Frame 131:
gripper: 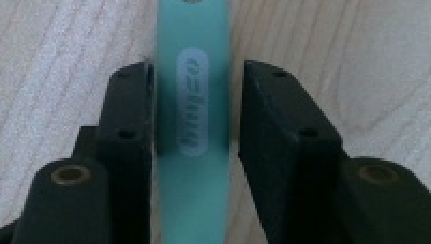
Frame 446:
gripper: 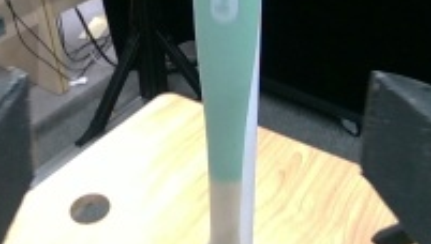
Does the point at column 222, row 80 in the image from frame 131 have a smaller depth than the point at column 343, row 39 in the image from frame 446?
Yep.
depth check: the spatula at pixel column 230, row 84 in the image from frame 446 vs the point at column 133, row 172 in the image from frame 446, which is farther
The point at column 133, row 172 in the image from frame 446.
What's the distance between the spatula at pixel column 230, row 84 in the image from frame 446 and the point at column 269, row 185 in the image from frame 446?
About 46 cm.
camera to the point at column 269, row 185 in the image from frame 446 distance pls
About 59 cm.
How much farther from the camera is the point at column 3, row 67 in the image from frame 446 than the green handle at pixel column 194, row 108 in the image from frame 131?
191 cm.
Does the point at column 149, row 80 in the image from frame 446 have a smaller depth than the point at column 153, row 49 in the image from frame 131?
Nope.
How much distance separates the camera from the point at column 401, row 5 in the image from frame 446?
About 130 cm.
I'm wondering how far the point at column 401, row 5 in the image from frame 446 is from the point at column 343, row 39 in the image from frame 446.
About 21 cm.
